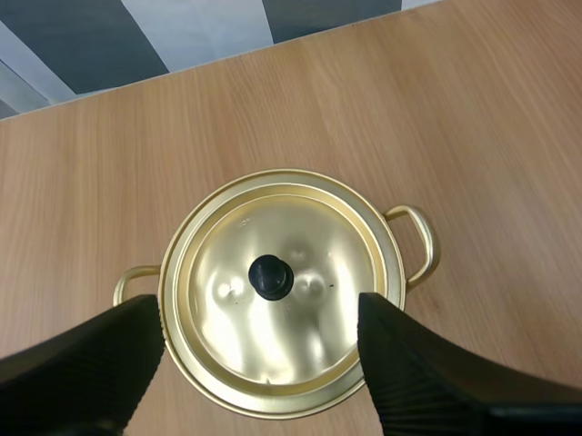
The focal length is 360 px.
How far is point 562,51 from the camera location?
0.37 meters

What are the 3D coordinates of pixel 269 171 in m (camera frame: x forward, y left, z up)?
(0.277, 0.022, 0.036)

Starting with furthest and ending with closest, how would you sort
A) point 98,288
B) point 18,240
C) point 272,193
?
point 18,240 → point 98,288 → point 272,193

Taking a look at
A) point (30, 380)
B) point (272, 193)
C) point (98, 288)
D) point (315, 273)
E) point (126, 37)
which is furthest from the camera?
point (126, 37)

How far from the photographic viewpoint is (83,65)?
46.4cm

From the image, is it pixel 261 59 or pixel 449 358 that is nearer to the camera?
pixel 449 358

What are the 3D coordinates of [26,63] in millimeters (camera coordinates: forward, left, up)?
(458, 354, 202)

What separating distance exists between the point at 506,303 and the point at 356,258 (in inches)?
5.63

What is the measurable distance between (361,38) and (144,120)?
267 mm

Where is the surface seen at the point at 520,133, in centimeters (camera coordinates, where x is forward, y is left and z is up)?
(34.5, -22.0, 8.2)

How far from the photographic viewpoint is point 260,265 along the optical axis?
0.23 metres

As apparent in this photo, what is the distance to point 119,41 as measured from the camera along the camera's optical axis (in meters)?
0.43

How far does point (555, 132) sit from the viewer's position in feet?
1.12

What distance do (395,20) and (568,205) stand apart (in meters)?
0.27

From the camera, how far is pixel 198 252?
0.27 m

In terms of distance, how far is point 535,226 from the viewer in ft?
1.02

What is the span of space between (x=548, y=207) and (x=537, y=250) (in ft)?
0.14

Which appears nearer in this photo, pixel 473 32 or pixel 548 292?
pixel 548 292

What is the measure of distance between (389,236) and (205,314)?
0.14 metres

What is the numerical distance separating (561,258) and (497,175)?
0.09m

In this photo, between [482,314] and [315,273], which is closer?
[315,273]

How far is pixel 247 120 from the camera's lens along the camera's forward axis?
15.22 inches

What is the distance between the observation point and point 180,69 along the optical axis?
467mm
